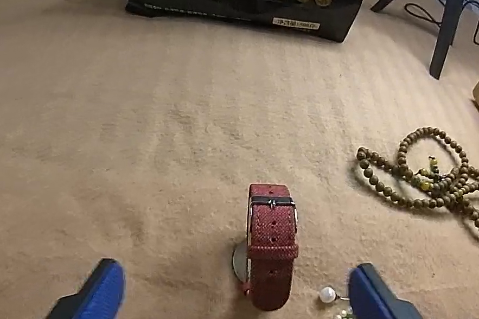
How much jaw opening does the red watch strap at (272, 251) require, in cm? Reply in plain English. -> Probably around 2.1 cm.
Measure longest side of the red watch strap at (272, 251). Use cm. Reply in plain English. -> Maybe 5.8 cm.
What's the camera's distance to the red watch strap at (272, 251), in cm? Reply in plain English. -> Roughly 13.3 cm from the viewpoint.
